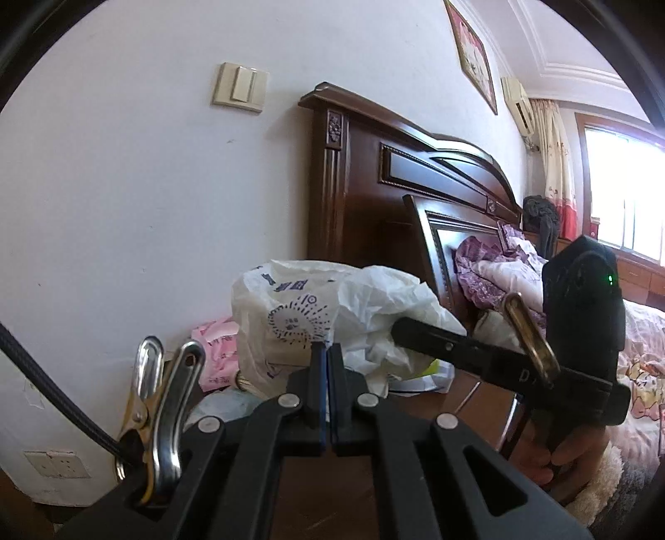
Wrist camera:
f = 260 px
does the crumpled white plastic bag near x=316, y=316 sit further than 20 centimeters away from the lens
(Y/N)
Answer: N
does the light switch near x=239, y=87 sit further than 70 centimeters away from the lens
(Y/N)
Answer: N
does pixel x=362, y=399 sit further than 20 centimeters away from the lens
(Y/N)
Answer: N
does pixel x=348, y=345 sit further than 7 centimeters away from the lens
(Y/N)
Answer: Y
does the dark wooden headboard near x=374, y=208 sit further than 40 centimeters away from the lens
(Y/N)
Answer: Y
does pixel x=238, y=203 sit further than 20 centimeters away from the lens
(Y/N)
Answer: Y
